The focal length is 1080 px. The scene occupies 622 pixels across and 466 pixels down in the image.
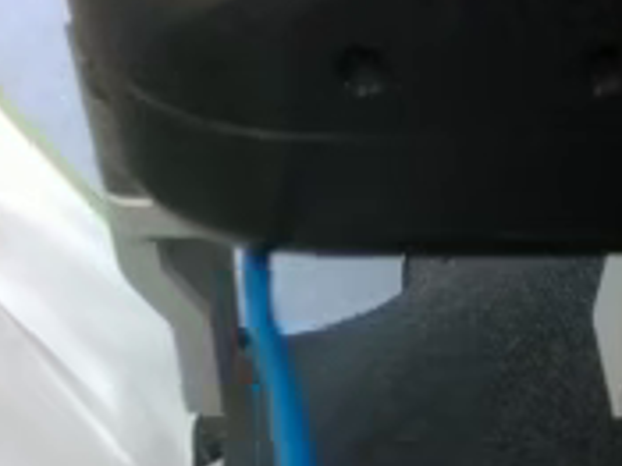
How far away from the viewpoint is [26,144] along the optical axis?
719mm

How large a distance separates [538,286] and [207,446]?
258mm

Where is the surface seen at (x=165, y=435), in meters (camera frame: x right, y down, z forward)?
(-0.093, 0.129, 0.682)

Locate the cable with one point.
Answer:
(289,407)

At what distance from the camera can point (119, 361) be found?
66.2 cm

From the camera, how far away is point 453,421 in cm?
66.7

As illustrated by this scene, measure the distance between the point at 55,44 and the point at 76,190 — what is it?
0.471 ft

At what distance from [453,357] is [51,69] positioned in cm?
36.6

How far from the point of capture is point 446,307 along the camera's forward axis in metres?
0.747

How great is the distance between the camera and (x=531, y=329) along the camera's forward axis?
67.9 cm

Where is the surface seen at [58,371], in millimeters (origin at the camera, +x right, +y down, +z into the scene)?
(-136, 75, 580)

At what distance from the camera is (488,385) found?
66.9 cm

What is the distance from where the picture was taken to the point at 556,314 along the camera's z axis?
67.5 centimetres

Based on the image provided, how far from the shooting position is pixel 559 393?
0.643 m
